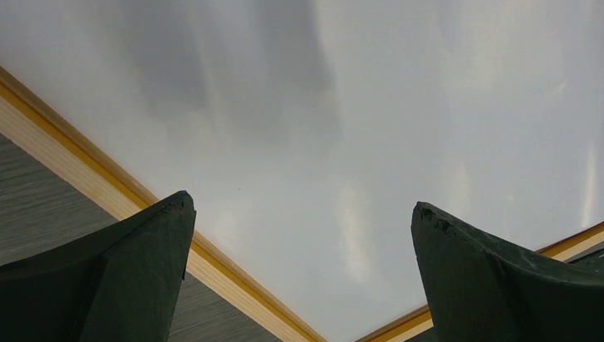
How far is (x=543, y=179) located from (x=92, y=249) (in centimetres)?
32.3

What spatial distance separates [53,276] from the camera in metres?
0.068

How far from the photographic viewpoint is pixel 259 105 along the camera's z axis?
20.5cm

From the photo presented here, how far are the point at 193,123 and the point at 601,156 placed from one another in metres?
0.316

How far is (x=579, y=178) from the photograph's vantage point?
297 mm

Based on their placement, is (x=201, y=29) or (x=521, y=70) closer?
(x=201, y=29)

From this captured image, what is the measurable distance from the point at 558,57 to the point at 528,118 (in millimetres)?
43

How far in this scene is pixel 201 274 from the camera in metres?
0.234

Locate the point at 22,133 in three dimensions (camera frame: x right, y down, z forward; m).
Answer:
(-0.130, -0.017, 0.170)

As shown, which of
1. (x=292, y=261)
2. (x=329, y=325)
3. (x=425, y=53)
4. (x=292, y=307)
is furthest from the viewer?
(x=329, y=325)

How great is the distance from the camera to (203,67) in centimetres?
18.7

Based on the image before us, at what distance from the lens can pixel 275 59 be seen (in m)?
0.194

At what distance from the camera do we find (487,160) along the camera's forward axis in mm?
265

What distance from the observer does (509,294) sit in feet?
0.251

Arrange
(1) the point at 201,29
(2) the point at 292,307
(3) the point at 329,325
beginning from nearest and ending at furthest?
(1) the point at 201,29, (2) the point at 292,307, (3) the point at 329,325

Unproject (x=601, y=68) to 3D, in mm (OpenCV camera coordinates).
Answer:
(210, -72, 242)

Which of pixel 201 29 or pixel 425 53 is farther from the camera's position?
pixel 425 53

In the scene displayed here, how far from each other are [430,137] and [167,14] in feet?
0.577

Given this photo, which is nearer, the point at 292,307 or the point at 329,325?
the point at 292,307

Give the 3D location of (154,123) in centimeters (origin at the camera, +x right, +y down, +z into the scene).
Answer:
(-7.9, -2.6, 19.4)

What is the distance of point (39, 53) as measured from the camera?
16.4cm

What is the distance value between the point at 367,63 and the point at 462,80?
0.068 metres

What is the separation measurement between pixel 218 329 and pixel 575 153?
31.8cm
